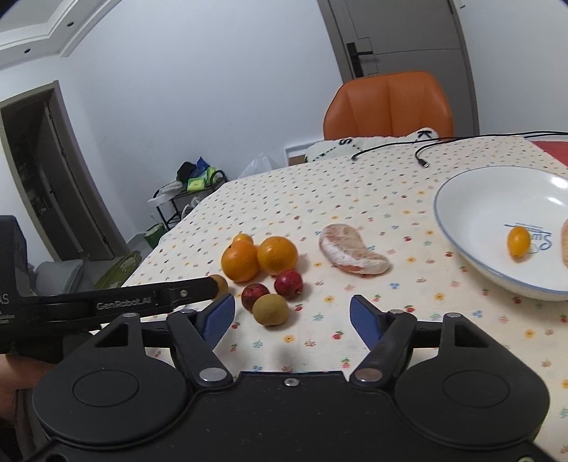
How far back from the lens is pixel (x=98, y=59)?
Options: 22 ft | 5 ft | 13 ft | 8 ft
5 ft
Is pixel (x=125, y=272) nearer to the camera than pixel (x=430, y=33), or the other way round?
Options: pixel (x=430, y=33) | pixel (x=125, y=272)
pixel (x=430, y=33)
What's the camera depth reading for pixel (x=416, y=63)?
Options: 3 ft | 4 ft
4 ft
Judging by depth only, is pixel (x=356, y=311) nearer to the viewer than pixel (x=455, y=325)?
Options: Yes | No
No
Estimate how far from the lens pixel (x=427, y=56) is.
Options: 4 ft | 3 ft
4 ft
What is the Euclidean distance between pixel (x=125, y=272) and pixel (x=356, y=311)?
Options: 8 ft | 16 ft
8 ft
